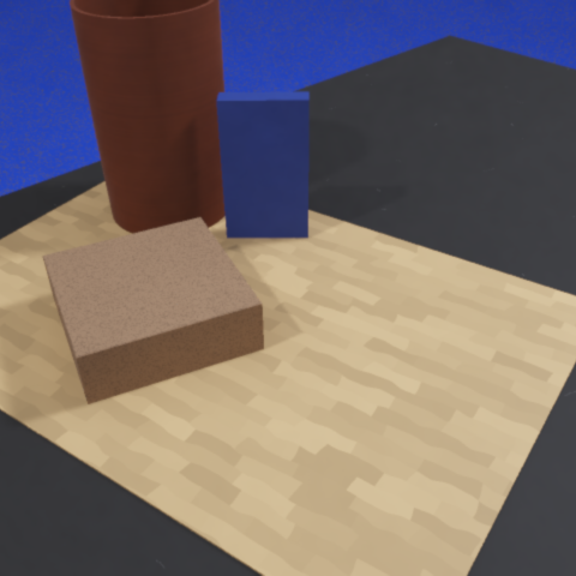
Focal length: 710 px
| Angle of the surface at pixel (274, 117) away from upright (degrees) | 0 |
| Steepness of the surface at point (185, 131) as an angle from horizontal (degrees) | 89 |
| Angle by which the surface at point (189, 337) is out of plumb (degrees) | 0 |
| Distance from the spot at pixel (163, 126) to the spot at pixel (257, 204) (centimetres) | 12.0 |
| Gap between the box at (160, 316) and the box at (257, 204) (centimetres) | 4.3 |
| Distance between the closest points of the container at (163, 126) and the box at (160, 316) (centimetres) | 5.0 |
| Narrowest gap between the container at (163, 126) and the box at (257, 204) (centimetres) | 1.5 |
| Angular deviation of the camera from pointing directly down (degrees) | 53 |
